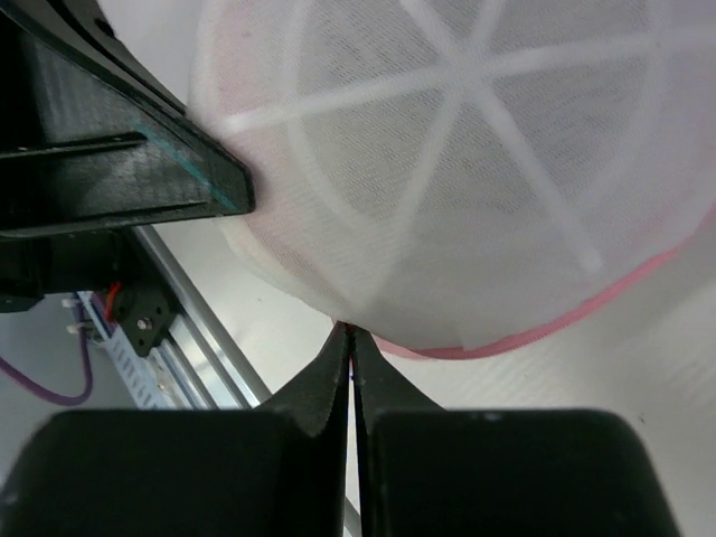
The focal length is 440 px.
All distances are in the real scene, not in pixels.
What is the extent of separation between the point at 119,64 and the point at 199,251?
0.226 metres

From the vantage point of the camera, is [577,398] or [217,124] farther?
[577,398]

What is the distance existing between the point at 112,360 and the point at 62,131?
36.2 cm

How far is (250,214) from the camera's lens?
0.130 m

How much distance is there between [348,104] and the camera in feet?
0.375

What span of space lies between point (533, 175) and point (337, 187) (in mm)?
53

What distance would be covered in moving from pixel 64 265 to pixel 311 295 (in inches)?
12.06

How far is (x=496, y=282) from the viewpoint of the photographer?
13.0 cm

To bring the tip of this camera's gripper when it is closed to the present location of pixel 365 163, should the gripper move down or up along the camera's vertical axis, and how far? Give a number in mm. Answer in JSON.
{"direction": "up", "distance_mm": 50}

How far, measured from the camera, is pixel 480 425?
3.4 centimetres

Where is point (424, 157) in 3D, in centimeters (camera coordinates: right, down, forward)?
(1.9, -3.0, 11.8)

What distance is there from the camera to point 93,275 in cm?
37.4

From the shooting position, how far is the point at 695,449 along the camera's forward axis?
0.177m

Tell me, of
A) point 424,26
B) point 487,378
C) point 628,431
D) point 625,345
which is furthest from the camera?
point 487,378

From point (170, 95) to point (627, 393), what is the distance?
8.44 inches

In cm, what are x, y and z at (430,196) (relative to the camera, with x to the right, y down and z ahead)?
(2.1, -2.0, 12.2)

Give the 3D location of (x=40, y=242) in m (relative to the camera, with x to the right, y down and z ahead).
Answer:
(-0.248, -0.022, 0.340)

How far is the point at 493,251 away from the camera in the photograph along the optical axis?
0.410 ft

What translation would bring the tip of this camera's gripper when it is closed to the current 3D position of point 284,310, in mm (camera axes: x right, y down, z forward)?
(-47, 7, 150)

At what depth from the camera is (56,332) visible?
478mm

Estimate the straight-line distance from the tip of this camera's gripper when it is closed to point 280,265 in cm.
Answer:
3.4

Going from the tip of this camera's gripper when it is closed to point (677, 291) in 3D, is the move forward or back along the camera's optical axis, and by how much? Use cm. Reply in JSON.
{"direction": "forward", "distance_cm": 2.9}

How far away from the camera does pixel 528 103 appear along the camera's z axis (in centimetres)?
11.3

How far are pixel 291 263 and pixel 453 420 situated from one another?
0.105m

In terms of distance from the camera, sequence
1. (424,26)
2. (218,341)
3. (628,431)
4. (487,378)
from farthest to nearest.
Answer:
(218,341)
(487,378)
(424,26)
(628,431)

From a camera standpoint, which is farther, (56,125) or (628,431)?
(56,125)

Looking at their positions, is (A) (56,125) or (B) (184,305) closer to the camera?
(A) (56,125)
